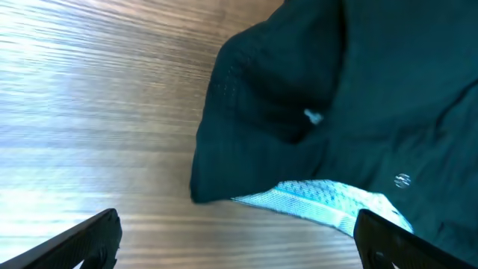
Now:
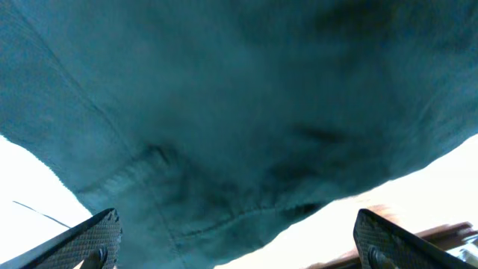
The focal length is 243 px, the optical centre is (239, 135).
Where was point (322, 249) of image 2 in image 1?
out of view
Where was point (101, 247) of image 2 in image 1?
on the gripper
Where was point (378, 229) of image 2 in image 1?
on the gripper
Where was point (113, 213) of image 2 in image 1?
on the gripper
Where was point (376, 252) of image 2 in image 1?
on the gripper
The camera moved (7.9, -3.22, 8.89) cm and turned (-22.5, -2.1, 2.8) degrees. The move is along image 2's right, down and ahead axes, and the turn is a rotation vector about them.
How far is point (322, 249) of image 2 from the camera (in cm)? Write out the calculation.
Same point in image 1: out of view, so can't triangulate
Depth by eye ≈ 28.5 cm
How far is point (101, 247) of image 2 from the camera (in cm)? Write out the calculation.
Same point in image 1: it moves with the camera, so can't triangulate
Depth by eye ≈ 8.2 cm
